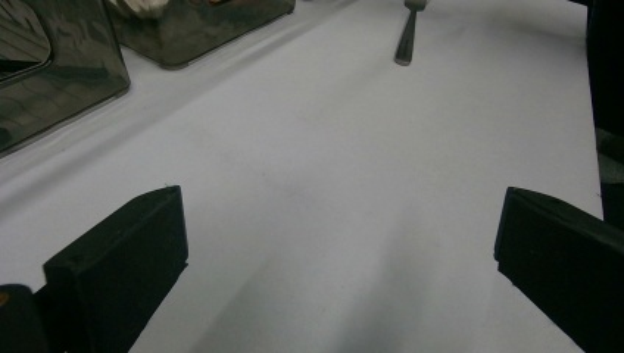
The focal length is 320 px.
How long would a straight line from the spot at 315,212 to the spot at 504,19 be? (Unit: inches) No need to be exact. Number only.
14
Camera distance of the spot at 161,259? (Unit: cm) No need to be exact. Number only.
8
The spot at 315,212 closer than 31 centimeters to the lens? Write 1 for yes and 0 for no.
1
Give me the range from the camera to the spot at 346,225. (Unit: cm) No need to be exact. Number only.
15
